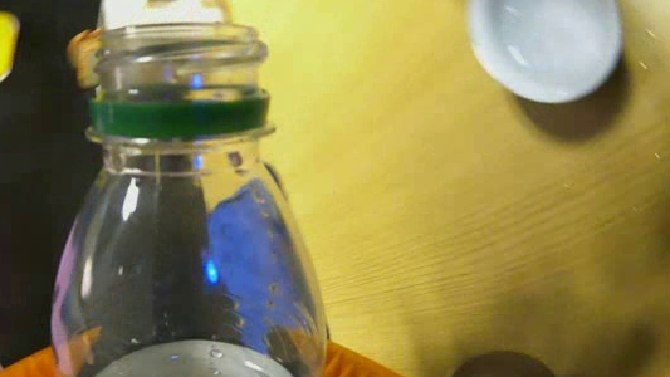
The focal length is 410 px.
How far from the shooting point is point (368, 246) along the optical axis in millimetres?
361

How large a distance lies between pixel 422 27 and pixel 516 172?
130 mm

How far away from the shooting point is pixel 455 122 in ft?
0.91

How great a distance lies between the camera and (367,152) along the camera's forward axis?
34.9 cm

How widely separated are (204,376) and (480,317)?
25.0 centimetres

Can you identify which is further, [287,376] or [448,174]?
[448,174]

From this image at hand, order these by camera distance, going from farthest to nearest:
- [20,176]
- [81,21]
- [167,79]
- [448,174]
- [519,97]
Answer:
1. [81,21]
2. [20,176]
3. [448,174]
4. [519,97]
5. [167,79]

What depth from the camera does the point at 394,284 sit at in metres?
0.34

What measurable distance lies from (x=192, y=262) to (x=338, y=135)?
312 mm

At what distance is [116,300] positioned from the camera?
6.8 cm

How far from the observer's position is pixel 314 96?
1.280 feet

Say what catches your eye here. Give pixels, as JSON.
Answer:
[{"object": "green neck ring", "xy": [180, 117]}]

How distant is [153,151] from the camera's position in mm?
68

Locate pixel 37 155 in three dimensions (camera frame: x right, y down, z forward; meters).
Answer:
(-0.364, -0.041, 0.396)

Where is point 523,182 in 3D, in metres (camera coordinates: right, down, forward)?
(0.124, -0.001, 0.241)

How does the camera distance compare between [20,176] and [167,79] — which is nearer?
[167,79]

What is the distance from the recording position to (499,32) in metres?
0.18
